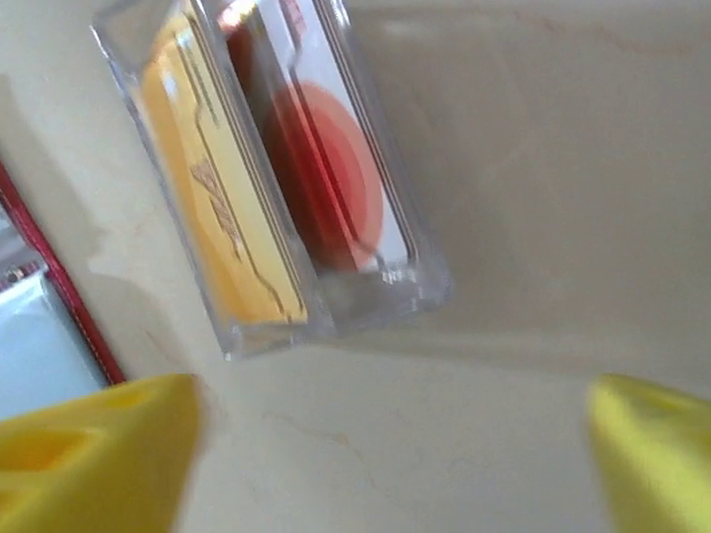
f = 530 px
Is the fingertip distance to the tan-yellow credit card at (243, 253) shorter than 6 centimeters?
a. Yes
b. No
b. No

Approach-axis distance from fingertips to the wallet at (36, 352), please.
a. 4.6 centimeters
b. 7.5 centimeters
b. 7.5 centimeters

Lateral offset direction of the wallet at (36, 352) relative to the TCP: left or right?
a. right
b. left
b. left

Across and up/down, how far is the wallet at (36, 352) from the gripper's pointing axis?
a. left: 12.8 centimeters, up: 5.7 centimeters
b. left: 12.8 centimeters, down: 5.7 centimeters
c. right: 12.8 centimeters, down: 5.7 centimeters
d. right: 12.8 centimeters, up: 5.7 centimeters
b. left: 12.8 centimeters, down: 5.7 centimeters

